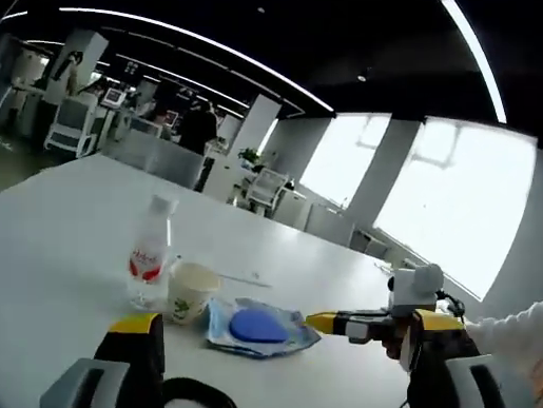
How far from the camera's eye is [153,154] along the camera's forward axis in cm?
95.3

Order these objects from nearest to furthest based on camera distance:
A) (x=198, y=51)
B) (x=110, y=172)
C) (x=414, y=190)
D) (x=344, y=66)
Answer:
(x=110, y=172) → (x=414, y=190) → (x=344, y=66) → (x=198, y=51)

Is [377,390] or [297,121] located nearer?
[377,390]

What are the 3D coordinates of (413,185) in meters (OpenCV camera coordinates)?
(1.780, -0.267, 2.397)

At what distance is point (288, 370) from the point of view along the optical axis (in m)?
0.277

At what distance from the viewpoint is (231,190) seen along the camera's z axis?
10.853 feet

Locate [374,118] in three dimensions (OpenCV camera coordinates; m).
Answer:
(1.773, -1.527, 3.412)

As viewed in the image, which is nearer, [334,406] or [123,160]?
[334,406]

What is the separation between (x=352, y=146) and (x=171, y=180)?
11.183 feet

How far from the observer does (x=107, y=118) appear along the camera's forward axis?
2.605 metres

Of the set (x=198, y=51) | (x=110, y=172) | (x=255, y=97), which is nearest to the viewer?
(x=110, y=172)

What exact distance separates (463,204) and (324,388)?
2.453 metres

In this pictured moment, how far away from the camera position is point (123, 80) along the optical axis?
2.326 meters

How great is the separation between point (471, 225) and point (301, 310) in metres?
2.228

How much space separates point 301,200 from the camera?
11.657 feet

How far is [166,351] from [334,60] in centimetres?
375.6

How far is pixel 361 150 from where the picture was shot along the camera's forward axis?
3.458 meters

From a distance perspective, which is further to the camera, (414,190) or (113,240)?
(414,190)

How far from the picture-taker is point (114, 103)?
2.409 m

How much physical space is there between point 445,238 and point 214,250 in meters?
2.335

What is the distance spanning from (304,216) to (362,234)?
157.9cm

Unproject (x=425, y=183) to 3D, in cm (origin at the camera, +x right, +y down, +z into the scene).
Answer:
(186.5, -27.6, 225.2)

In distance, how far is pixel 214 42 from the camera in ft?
10.252
